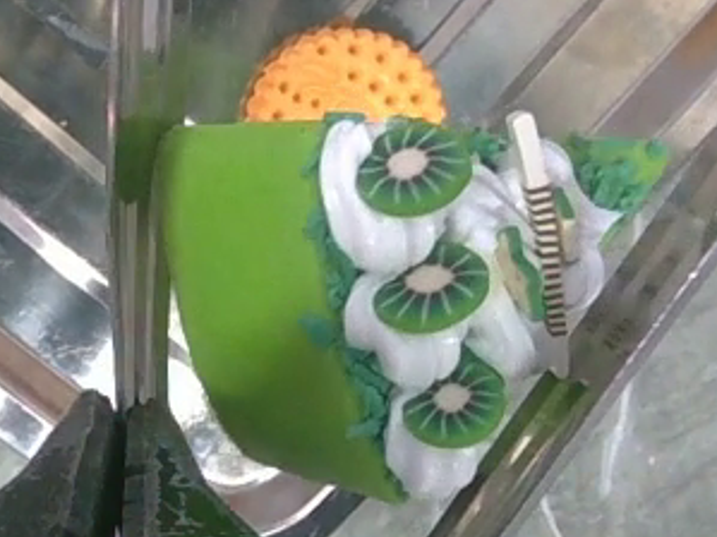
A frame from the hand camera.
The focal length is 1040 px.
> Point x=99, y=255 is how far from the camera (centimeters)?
25.3 centimeters
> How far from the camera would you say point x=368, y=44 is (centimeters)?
24.9 centimeters
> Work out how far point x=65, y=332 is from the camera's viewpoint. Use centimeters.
25.5 centimeters
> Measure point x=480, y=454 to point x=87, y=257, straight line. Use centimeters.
15.7 centimeters
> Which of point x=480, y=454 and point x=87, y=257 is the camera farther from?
Point x=87, y=257
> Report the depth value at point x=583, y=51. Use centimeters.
27.4 centimeters
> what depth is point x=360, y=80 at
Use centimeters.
24.9 centimeters
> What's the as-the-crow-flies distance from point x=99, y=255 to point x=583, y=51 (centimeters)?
13.2 centimeters
